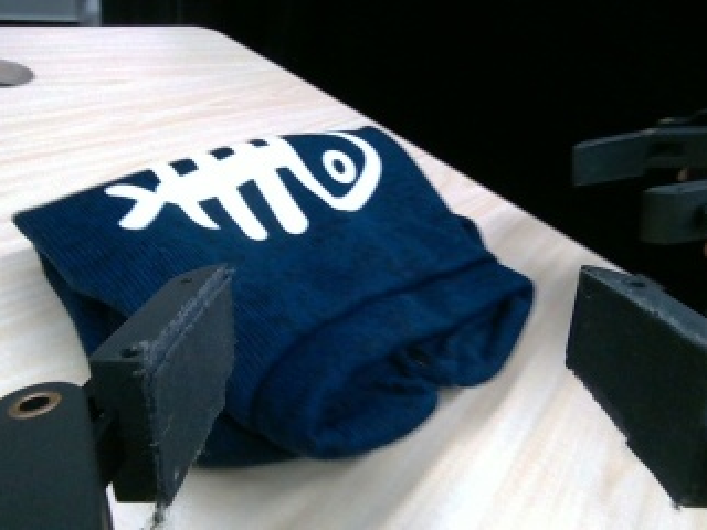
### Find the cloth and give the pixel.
[277, 274]

